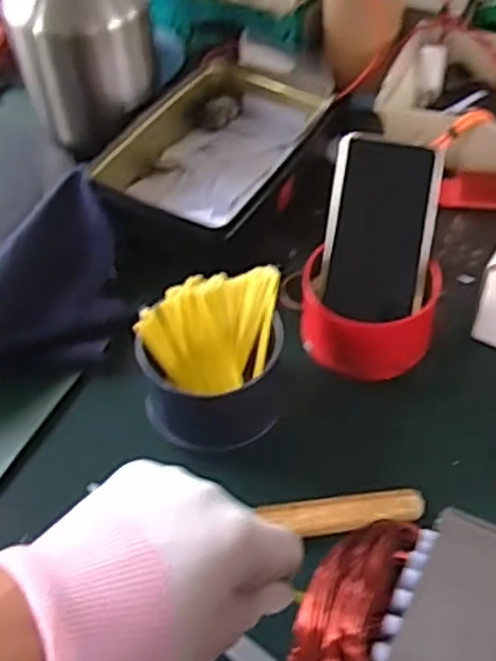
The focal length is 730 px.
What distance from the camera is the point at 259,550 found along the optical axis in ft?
1.015

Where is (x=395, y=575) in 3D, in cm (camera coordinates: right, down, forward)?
(5.9, 9.8, 28.3)

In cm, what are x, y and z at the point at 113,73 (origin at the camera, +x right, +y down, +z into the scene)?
(-11.8, -23.0, 68.0)

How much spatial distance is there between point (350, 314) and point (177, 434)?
0.158 meters

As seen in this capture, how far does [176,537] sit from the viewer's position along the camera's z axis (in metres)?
0.296

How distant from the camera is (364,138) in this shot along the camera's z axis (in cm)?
56.3

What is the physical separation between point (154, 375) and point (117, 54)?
1.076 ft

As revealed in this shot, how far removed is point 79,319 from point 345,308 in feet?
0.689

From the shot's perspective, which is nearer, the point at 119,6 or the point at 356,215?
the point at 356,215

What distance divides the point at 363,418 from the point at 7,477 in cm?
26.0

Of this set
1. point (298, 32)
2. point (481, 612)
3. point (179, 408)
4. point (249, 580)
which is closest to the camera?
point (481, 612)

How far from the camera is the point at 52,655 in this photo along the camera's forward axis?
0.893 ft

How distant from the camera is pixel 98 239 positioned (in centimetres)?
61.4

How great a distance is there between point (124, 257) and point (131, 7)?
0.224 meters

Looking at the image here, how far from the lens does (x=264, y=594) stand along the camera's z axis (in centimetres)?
32.9

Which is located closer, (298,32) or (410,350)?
(410,350)

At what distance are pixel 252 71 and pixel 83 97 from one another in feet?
0.559

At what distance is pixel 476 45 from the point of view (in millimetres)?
774

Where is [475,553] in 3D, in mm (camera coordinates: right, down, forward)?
(88, 87, 273)

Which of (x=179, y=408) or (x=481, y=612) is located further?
(x=179, y=408)

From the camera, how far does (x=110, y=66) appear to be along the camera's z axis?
0.676 m

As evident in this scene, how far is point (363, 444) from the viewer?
22.10 inches

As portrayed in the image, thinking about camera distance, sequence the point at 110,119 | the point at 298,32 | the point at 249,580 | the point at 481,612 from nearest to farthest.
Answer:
the point at 481,612, the point at 249,580, the point at 110,119, the point at 298,32
